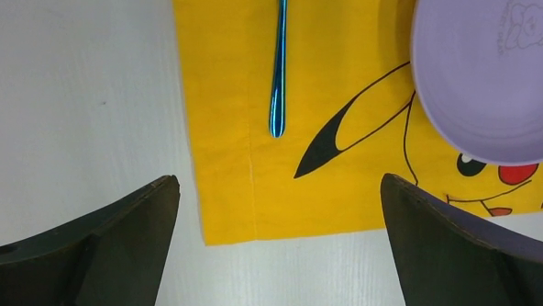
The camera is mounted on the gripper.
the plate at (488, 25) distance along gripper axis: 137 millimetres.
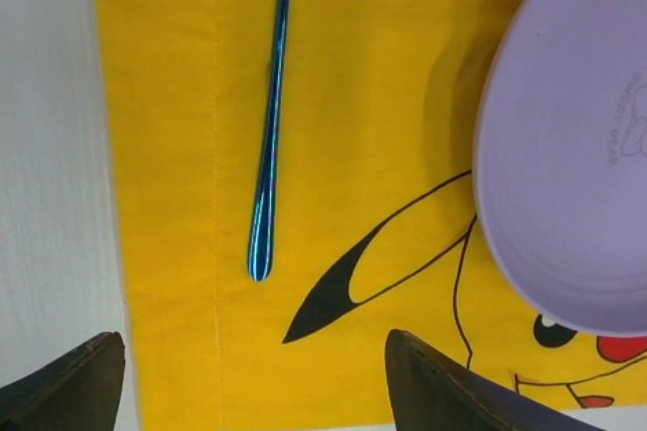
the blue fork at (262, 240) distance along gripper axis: 87 millimetres.
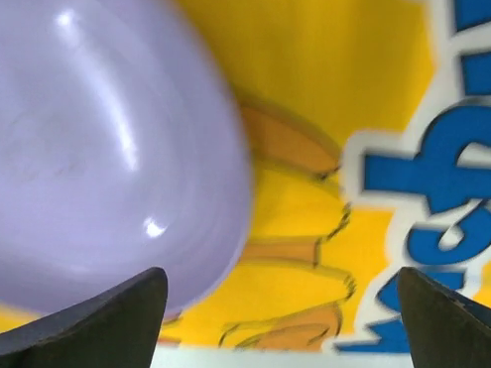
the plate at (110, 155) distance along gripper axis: 52 millimetres.
